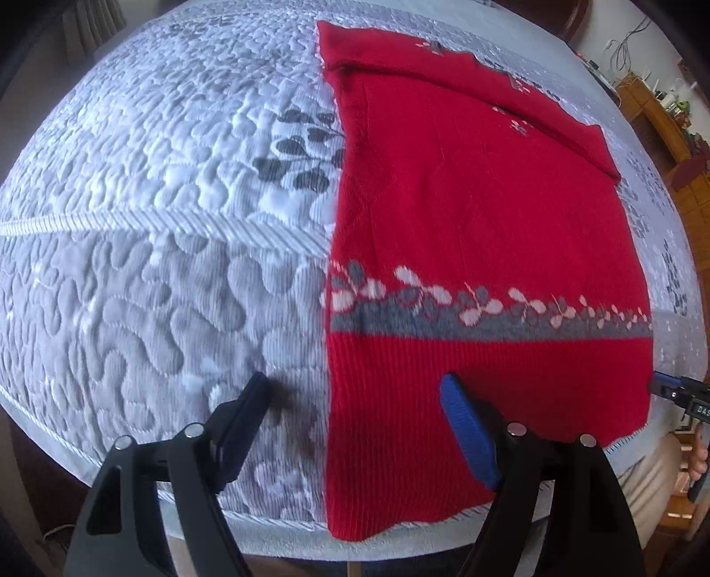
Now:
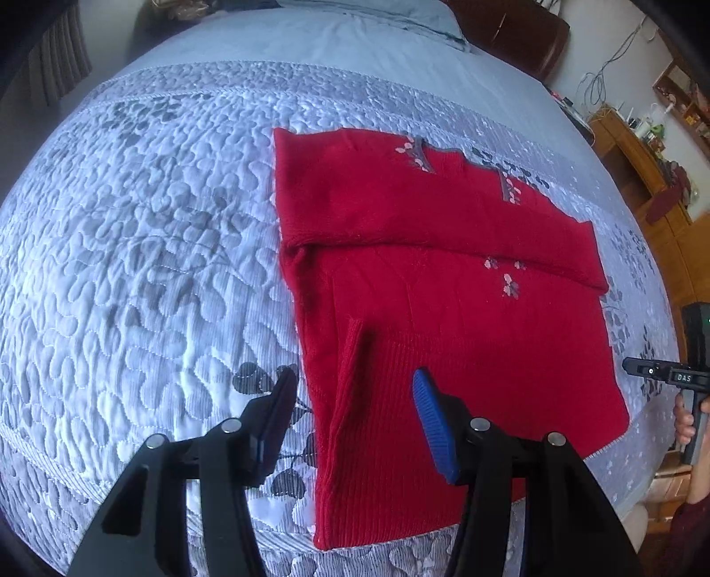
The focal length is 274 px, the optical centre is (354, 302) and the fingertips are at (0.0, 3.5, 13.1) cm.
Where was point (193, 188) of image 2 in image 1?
[253, 50]
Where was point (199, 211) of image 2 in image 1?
[258, 58]
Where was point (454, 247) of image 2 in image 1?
[465, 90]
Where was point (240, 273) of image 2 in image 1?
[292, 78]
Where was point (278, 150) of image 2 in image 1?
[321, 30]
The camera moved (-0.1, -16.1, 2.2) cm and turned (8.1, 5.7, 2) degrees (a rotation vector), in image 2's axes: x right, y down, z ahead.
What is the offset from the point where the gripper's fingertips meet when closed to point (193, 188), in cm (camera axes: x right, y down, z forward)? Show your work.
Same point in image 1: (253, 50)
Lens distortion: too large to triangulate
Depth by eye ≈ 20.8 cm
Right of the camera ≈ -15.1 cm
Down from the camera ≈ -10.7 cm
Offset = (right, down, depth) - fingertips = (-15.1, -10.7, 20.8) - (0.0, 3.5, 13.1) = (-15.1, -14.2, 7.7) cm
Would closing now pinch that exact spot? no
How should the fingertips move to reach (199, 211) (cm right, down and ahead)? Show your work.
Same point in image 1: (258, 58)
Lens distortion: too large to triangulate
Depth by eye ≈ 20.2 cm
Right of the camera ≈ -13.5 cm
Down from the camera ≈ -8.0 cm
Offset = (right, down, depth) - fingertips = (-13.5, -8.0, 20.2) - (0.0, 3.5, 13.1) = (-13.5, -11.5, 7.1) cm
Would closing now pinch that exact spot? no
